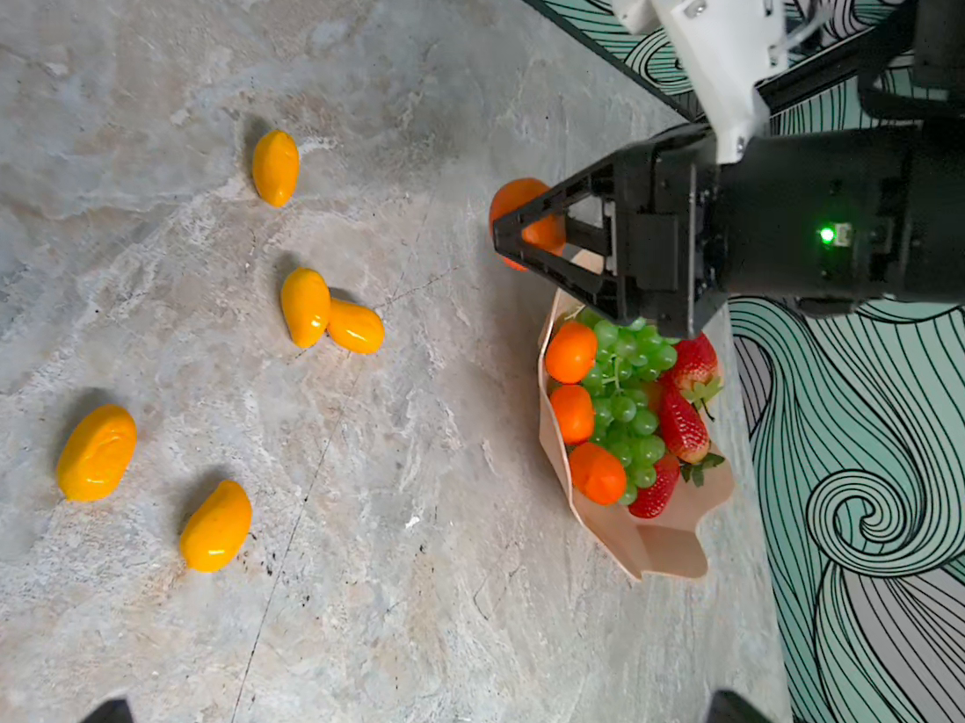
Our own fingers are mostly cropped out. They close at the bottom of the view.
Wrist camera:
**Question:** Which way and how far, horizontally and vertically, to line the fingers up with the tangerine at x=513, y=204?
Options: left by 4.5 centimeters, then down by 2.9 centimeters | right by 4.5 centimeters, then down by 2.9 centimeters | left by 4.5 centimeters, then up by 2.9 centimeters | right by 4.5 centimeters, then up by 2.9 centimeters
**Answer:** right by 4.5 centimeters, then up by 2.9 centimeters

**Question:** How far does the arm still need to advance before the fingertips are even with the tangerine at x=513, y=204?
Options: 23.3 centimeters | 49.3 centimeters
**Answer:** 23.3 centimeters

